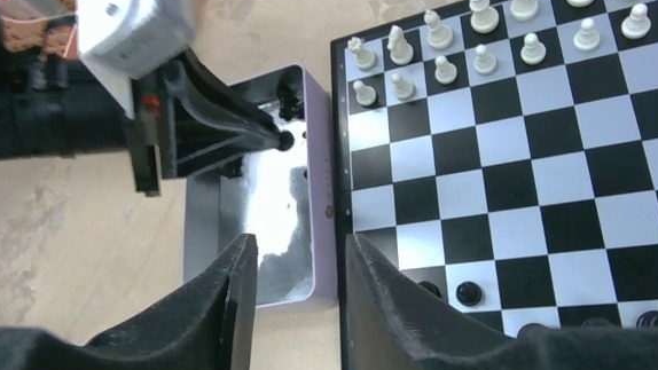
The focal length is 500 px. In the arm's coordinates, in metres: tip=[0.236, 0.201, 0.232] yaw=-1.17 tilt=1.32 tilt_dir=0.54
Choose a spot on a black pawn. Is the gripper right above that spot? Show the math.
Black pawn: pixel (467, 292)
Going straight down, the gripper lands at: (453, 323)
Error right in the image ≈ 0.012 m
Error up in the image ≈ 0.018 m
Image right, in the arm's axes = (cos(yaw), sin(yaw)) = (cos(-1.17), sin(-1.17)) = (0.390, -0.921)
Image up, in the arm's axes = (-sin(yaw), cos(yaw)) = (0.921, 0.390)
Move = error right * image right + error up * image up = 0.012 * (0.390, -0.921) + 0.018 * (0.921, 0.390) = (0.021, -0.004) m
Goal = tip + move = (0.236, 0.201) + (0.021, -0.004) = (0.257, 0.197) m
Distance to move = sqrt(0.021^2 + (-0.004)^2) = 0.021 m
Lined up (within 0.02 m)? 0.021 >= 0.02, so no
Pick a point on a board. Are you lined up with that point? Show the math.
Board: pixel (565, 181)
Going straight down, the gripper lands at: (453, 323)
Error right in the image ≈ 0.080 m
Error up in the image ≈ 0.082 m
Image right, in the arm's axes = (cos(yaw), sin(yaw)) = (cos(-1.17), sin(-1.17)) = (0.390, -0.921)
Image up, in the arm's axes = (-sin(yaw), cos(yaw)) = (0.921, 0.390)
Move = error right * image right + error up * image up = 0.080 * (0.390, -0.921) + 0.082 * (0.921, 0.390) = (0.107, -0.042) m
Goal = tip + move = (0.236, 0.201) + (0.107, -0.042) = (0.343, 0.159) m
Distance to move = sqrt(0.107^2 + (-0.042)^2) = 0.115 m
Lined up (within 0.02 m)? 0.115 >= 0.02, so no
